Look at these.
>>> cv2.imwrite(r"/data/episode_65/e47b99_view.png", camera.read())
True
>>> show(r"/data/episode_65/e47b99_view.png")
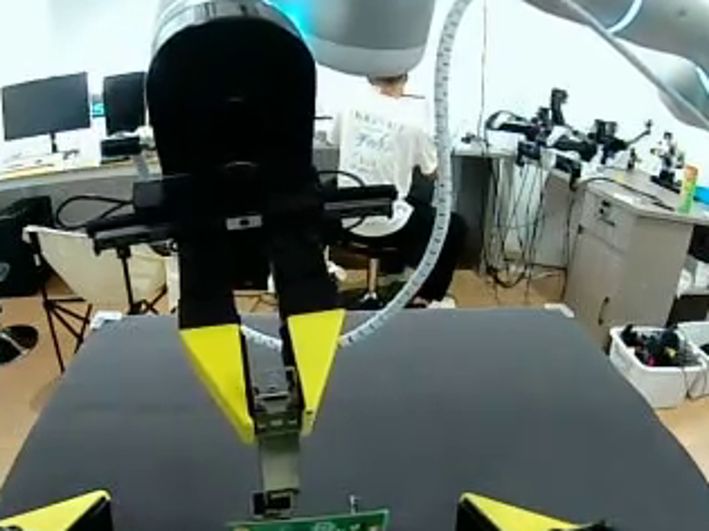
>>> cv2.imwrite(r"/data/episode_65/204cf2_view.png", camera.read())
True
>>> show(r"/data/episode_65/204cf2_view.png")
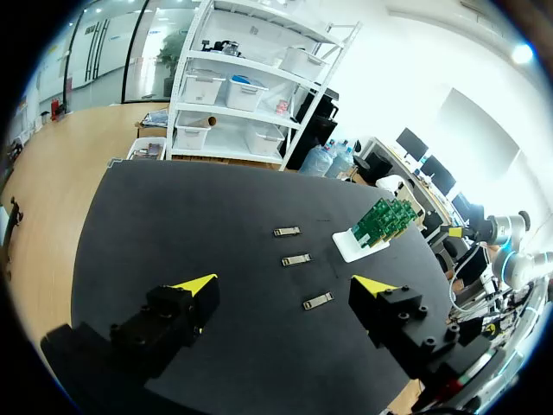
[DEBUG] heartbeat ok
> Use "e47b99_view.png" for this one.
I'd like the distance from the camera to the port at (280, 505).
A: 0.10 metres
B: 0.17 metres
B: 0.17 metres
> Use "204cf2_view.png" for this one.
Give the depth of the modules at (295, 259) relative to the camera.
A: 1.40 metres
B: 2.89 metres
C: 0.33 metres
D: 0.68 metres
C: 0.33 metres
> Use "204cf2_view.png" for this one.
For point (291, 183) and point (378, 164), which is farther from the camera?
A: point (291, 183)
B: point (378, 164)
B: point (378, 164)
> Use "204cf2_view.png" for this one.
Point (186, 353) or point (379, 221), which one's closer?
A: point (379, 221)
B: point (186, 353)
B: point (186, 353)
